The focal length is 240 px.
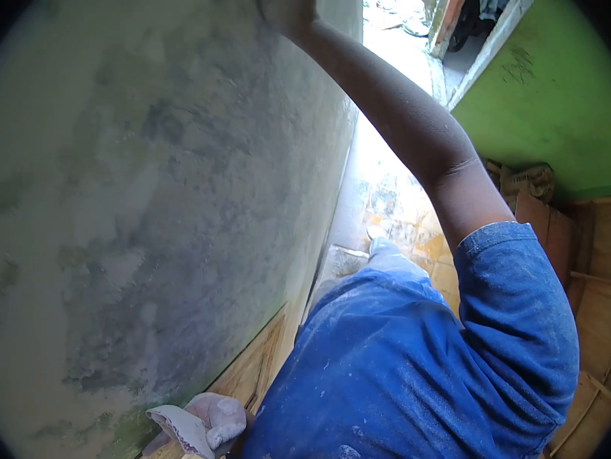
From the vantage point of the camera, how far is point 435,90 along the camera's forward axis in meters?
1.422

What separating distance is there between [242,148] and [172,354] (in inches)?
8.61

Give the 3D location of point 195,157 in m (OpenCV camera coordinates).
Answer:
(-0.084, -0.055, 0.160)

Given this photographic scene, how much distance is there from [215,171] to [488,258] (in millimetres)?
244

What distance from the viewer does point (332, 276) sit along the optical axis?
1321 millimetres

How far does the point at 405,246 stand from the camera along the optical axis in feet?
5.226

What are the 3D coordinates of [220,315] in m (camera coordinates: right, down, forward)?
(-0.107, 0.108, 0.269)

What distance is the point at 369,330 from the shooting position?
0.275 m

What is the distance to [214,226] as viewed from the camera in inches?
8.44

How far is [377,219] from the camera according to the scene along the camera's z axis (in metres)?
1.590

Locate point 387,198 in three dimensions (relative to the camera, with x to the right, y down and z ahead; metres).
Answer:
(0.563, -0.216, 1.545)

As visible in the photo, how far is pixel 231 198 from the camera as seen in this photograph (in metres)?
0.236

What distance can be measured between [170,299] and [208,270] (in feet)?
0.193

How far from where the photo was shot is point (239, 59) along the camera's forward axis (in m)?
0.162

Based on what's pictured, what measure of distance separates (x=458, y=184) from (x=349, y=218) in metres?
1.422

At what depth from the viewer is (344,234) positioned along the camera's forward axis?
159.5 cm
